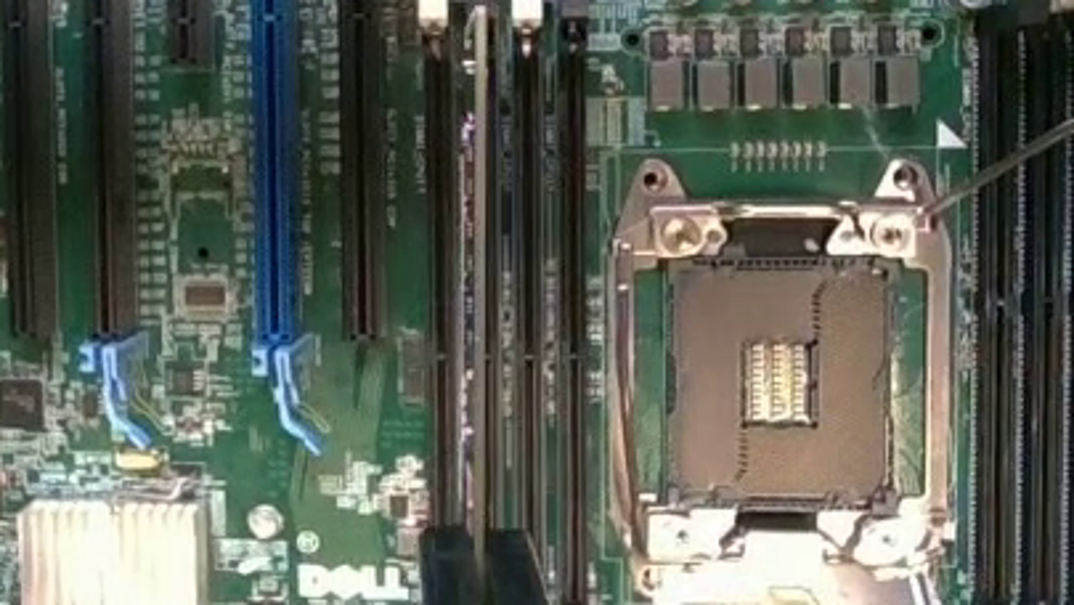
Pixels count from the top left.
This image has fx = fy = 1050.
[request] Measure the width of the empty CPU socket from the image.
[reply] 49 millimeters
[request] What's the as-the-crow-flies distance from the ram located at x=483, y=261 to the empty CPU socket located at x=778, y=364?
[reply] 72 millimeters
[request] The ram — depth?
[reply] 244 millimeters
